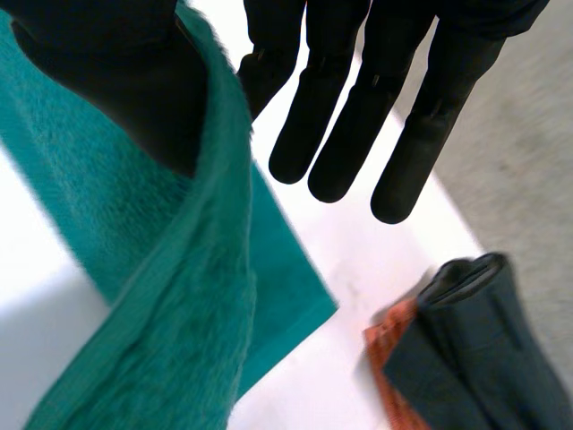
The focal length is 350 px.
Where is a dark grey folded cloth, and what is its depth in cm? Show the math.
Location: (474, 350)
Opposite edges: (402, 393), (532, 336)
Size in the image = sqrt((532 - 402)^2 + (393 - 336)^2) = 142 px
Physical size ≈ 11.6 cm
Distance = focal length * physical size / size in the image = 350 * 11.6 / 142 = 28.6 cm
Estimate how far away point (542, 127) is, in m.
0.552
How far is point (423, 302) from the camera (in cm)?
34.1
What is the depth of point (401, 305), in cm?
35.5
